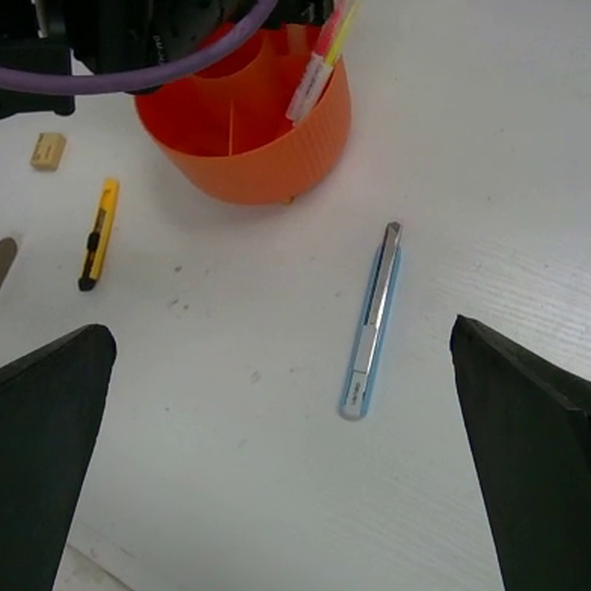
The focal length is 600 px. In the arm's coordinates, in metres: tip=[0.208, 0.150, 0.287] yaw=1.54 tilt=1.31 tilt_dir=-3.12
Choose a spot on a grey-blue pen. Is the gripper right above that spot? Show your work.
Grey-blue pen: at (361, 382)
Going straight down, the gripper lands at: (382, 454)
Error right in the image ≈ -0.010 m
Error up in the image ≈ 0.046 m
Image right, in the arm's axes = (cos(yaw), sin(yaw)) = (cos(1.54), sin(1.54)) = (0.031, 1.000)
Image up, in the arm's axes = (-sin(yaw), cos(yaw)) = (-1.000, 0.031)
Move = error right × image right + error up × image up = -0.010 × (0.031, 1.000) + 0.046 × (-1.000, 0.031) = (-0.046, -0.009) m
New position = tip + move = (0.208, 0.150) + (-0.046, -0.009) = (0.162, 0.141) m
Distance to move = √((-0.046)² + (-0.009)²) = 0.047 m
Lined up (within 0.02 m)? 0.047 ≥ 0.02, so no
